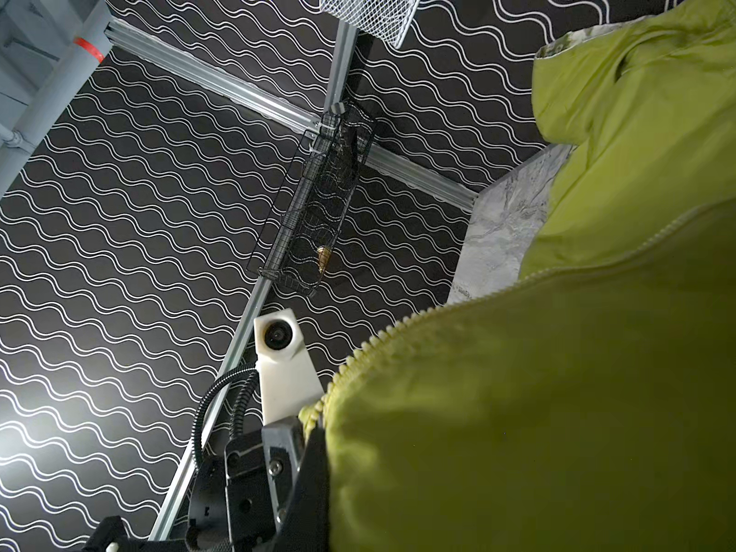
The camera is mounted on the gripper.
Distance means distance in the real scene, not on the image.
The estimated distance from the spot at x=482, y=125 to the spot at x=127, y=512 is 0.96m.
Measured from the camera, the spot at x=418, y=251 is 0.79m away.
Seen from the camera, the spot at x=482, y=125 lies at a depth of 0.62m.
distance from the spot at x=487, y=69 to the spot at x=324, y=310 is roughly 0.51m
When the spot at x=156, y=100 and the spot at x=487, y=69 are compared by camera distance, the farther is the spot at x=156, y=100.
